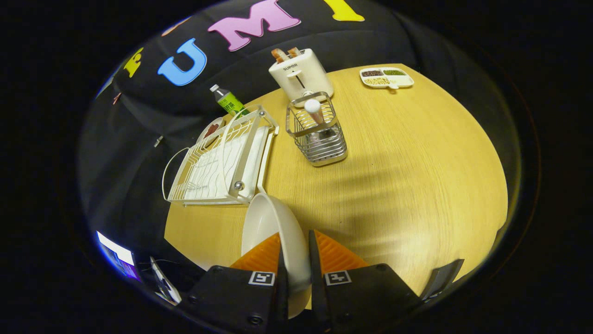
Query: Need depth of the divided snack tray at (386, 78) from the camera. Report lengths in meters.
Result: About 0.285 m
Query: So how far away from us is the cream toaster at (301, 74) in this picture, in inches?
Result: About 10.8 in
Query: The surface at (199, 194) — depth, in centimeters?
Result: About 39.9 cm
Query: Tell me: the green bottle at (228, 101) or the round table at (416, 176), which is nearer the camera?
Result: The round table
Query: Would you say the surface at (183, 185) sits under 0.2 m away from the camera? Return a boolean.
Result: False
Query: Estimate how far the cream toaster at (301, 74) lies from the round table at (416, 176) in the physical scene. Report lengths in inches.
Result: About 12.9 in
